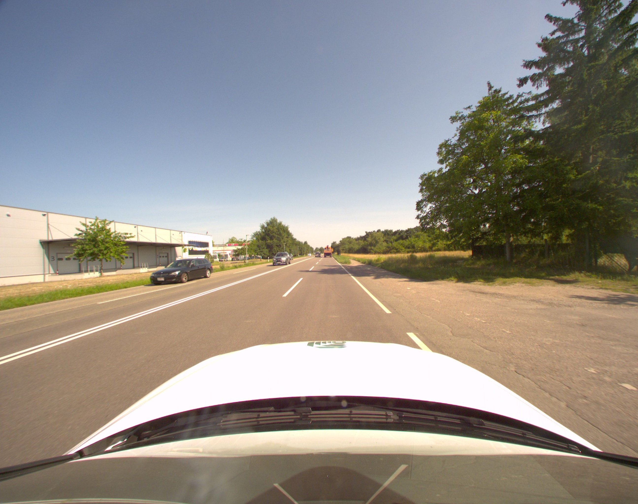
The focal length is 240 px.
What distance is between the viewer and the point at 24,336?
478 cm

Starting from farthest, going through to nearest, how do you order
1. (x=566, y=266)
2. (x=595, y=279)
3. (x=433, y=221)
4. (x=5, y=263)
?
(x=5, y=263), (x=433, y=221), (x=566, y=266), (x=595, y=279)

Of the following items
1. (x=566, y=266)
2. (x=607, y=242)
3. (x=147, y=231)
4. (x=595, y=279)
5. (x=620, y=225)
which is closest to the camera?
(x=595, y=279)

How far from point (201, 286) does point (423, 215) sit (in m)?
17.8

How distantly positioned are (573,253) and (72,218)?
56.3 metres

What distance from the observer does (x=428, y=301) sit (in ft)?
24.5

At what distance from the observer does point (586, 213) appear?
10872mm

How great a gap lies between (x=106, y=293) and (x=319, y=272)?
40.3ft

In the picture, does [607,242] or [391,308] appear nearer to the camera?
[391,308]

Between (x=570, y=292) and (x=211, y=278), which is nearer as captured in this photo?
(x=570, y=292)

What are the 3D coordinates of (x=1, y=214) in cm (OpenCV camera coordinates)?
(-3763, -416, 2789)

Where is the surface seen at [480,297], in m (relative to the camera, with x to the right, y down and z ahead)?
(5.46, 1.61, 8.30)

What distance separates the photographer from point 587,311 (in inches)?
241

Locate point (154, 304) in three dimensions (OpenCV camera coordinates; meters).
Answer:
(-5.36, 1.69, 7.60)

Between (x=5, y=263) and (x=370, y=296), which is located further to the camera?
(x=5, y=263)

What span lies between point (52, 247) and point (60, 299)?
34.9 m

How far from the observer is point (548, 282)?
9.82 m

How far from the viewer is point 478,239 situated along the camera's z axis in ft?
70.1

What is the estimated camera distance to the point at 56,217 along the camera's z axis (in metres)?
33.5

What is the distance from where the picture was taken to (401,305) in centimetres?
693

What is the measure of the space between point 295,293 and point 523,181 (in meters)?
15.4

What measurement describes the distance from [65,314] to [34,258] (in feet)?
126

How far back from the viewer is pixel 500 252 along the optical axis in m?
19.6
